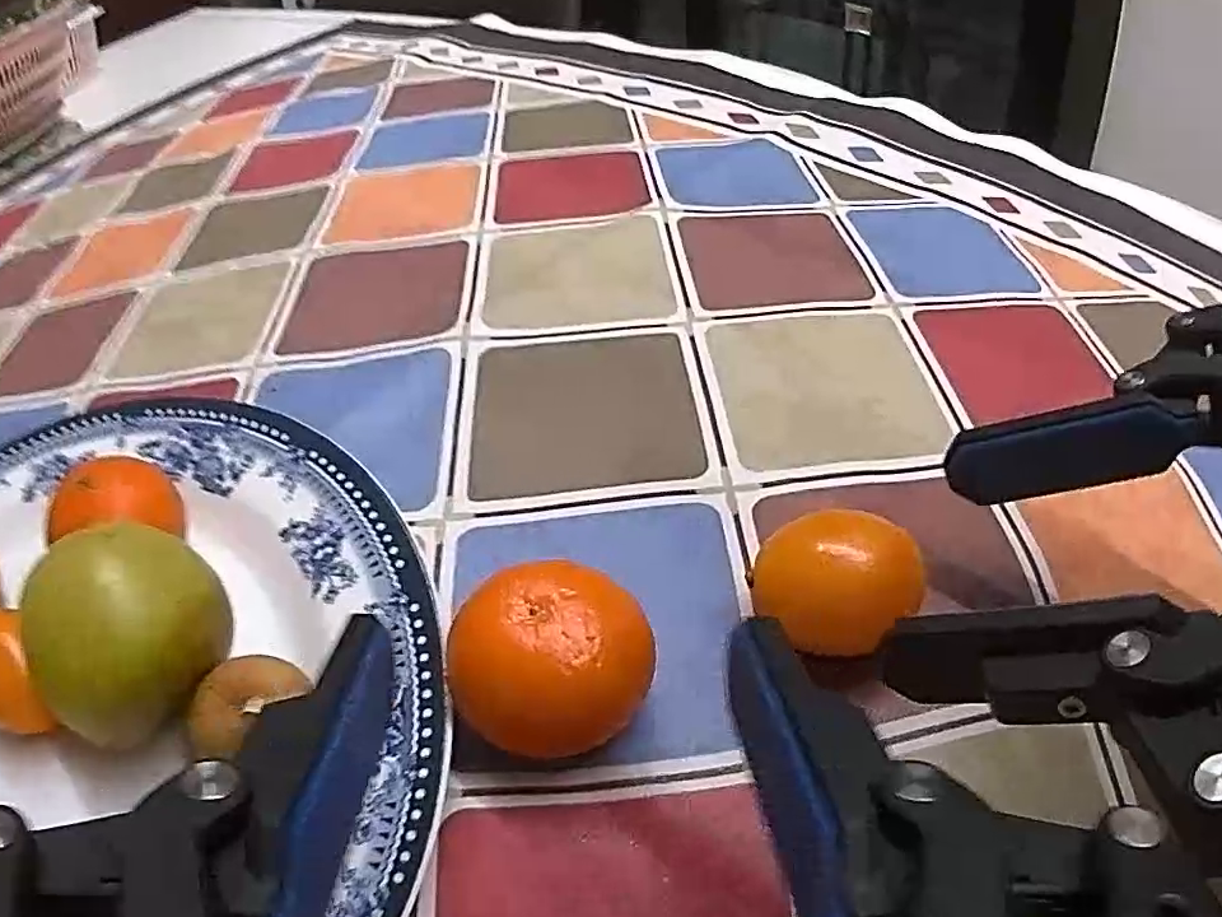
> From the bigger orange at pixel (551, 659), in which camera directions and by how much does the big green fruit at pixel (125, 633) lie? Left/right, up/down, forward/back please. Use cm. Positive means right and down and forward.
[-8.3, -0.1, -0.4]
> For the blue-and-white plate at pixel (367, 518), the stationary target, which direction must the bigger orange at pixel (551, 659) be moved horizontally in the image?
left
> In terms of the image's left and right, which way does the smaller orange at pixel (840, 582) go to reach the bigger orange at pixel (551, 659)?
left
> Quick check: is the bigger orange at pixel (551, 659) narrow enough for fingers that open to 1.7 cm? True or false?
false
> Vertically in the frame, which direction is the blue-and-white plate at pixel (367, 518) from the bigger orange at pixel (551, 659): down or up?
up
